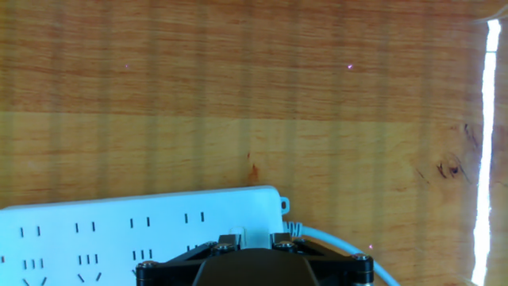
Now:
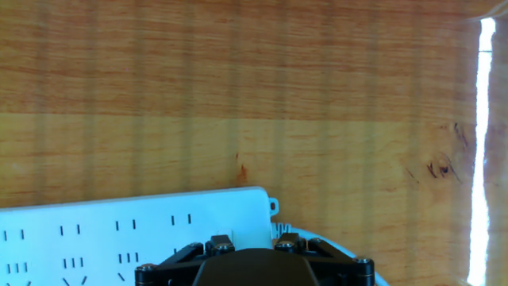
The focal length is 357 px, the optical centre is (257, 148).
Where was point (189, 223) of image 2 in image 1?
[202, 221]
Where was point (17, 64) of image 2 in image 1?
[33, 64]
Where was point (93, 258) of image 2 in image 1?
[107, 255]
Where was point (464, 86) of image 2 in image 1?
[474, 87]
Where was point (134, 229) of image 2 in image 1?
[148, 226]
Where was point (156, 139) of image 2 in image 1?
[169, 138]
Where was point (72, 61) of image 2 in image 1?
[87, 61]
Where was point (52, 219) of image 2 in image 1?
[66, 216]
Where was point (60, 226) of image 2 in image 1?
[75, 223]
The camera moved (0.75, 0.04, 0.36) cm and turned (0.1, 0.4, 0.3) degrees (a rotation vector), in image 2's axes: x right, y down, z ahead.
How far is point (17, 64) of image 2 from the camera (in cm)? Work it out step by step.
Same point in image 1: (33, 64)
Lens distortion: small
Without the rotation = (33, 64) rotated by (-0.1, -0.4, -0.3) degrees = (29, 65)
Disparity in x = 29 - 17 = 12 px
Pixels from centre = 29 - 257 = -228 px
Depth = (focal length × move right - pixels from centre × move ahead) / disparity = (357 × 0.75 - (-228) × 0.36) / 12 = (267.75 - (-82.08)) / 12 = 349.83 / 12 = 29.2 cm
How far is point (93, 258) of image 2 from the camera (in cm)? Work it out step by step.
Same point in image 1: (107, 255)
Lens distortion: small
Without the rotation = (107, 255) rotated by (-0.1, -0.4, -0.3) degrees = (105, 257)
Disparity in x = 105 - 93 = 12 px
Pixels from centre = 105 - 257 = -152 px
Depth = (focal length × move right - pixels from centre × move ahead) / disparity = (357 × 0.75 - (-152) × 0.36) / 12 = (267.75 - (-54.72)) / 12 = 322.47 / 12 = 26.9 cm
